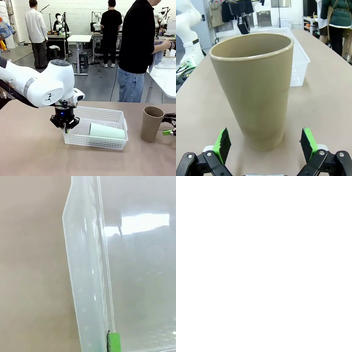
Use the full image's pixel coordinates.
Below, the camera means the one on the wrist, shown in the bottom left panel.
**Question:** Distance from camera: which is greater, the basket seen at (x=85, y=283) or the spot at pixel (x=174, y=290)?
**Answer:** The spot at pixel (x=174, y=290) lies farther out.

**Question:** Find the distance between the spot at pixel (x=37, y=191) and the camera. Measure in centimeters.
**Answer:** Its depth is about 18.6 centimeters.

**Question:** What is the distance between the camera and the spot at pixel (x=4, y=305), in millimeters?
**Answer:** Its depth is about 210 millimeters.

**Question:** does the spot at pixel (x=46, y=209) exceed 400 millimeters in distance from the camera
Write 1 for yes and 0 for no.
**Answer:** 0

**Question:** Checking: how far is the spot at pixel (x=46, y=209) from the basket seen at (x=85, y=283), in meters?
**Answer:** They're about 0.113 meters apart.

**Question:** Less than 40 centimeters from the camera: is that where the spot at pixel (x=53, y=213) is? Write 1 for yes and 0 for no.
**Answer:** 1

